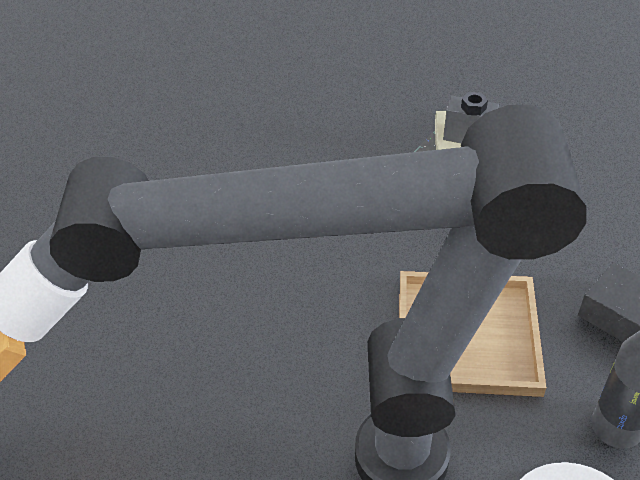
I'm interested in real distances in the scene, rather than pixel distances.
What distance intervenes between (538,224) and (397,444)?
35.7cm

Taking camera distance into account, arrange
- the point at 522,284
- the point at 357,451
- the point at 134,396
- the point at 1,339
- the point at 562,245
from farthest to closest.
the point at 522,284 > the point at 134,396 > the point at 357,451 > the point at 1,339 > the point at 562,245

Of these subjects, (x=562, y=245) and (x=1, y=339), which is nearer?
(x=562, y=245)

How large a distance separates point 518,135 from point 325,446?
49.8cm

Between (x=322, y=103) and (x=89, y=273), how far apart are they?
0.710 metres

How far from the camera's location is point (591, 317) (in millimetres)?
1080

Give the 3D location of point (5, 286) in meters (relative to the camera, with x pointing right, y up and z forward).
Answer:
(-0.299, -0.044, 0.798)

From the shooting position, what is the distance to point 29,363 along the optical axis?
3.487 ft

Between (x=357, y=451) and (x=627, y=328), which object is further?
(x=627, y=328)

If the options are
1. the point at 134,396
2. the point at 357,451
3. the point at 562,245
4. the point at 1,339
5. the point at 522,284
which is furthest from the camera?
the point at 522,284

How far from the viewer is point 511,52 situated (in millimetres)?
1498

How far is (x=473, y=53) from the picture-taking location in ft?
4.915

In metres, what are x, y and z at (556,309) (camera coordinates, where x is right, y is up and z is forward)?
(0.311, -0.092, 1.104)

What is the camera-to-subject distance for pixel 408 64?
147.9 cm

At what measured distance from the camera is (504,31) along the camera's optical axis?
60.74 inches

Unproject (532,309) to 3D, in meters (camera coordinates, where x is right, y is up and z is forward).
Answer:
(0.274, -0.090, 1.081)

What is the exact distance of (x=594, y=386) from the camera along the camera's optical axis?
3.356 feet

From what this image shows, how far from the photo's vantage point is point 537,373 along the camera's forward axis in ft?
3.338

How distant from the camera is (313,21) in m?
1.578

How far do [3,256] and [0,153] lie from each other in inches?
9.04

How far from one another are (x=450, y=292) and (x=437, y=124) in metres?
0.621

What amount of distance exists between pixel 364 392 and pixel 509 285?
0.837ft
